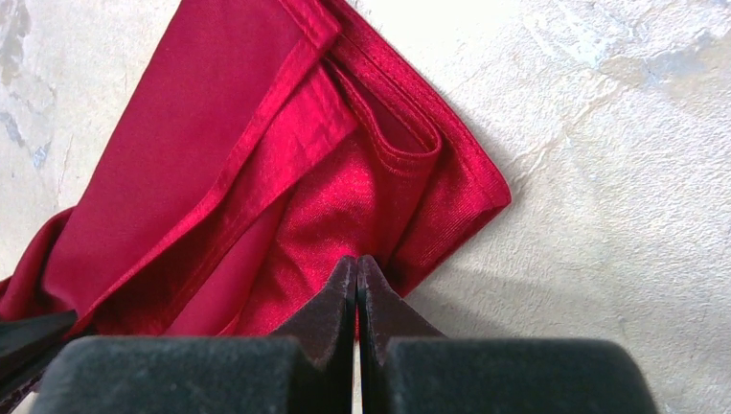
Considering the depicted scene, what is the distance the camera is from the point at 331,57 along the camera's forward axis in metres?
0.150

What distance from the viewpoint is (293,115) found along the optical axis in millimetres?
158

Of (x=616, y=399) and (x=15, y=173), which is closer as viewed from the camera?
(x=616, y=399)

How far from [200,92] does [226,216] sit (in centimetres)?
5.5

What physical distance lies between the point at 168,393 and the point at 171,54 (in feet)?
0.621

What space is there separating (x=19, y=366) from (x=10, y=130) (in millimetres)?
189

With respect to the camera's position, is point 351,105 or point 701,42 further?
point 351,105

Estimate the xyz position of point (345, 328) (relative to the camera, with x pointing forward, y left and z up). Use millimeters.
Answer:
(85, 4, -25)

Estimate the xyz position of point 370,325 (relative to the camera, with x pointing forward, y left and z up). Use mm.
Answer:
(85, -1, -24)

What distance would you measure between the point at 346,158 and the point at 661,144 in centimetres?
9.3

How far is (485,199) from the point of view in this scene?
0.130 meters

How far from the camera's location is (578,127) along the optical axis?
0.387 ft

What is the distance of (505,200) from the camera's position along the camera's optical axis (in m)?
0.127

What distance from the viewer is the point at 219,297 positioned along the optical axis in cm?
18.2

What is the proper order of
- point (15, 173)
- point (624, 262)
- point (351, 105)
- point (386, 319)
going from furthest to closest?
point (15, 173)
point (351, 105)
point (624, 262)
point (386, 319)

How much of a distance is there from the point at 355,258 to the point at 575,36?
9.6 centimetres

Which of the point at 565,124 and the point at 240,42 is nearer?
the point at 565,124

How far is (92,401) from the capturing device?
0.101 feet

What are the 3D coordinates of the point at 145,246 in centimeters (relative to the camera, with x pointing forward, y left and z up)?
(20.3, 10.9, -2.0)

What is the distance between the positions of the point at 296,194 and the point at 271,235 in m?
0.022

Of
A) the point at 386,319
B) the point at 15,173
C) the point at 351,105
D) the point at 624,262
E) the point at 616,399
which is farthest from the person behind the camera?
the point at 15,173

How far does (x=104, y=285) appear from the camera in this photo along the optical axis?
0.698 feet

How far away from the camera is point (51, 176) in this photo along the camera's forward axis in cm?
26.1
